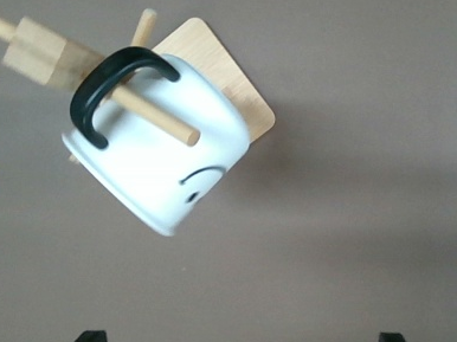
[INFO] true width of the white smiley cup at (159, 175): 10.1 cm
[INFO] the white smiley cup at (159, 175) depth from viewpoint: 27.2 cm
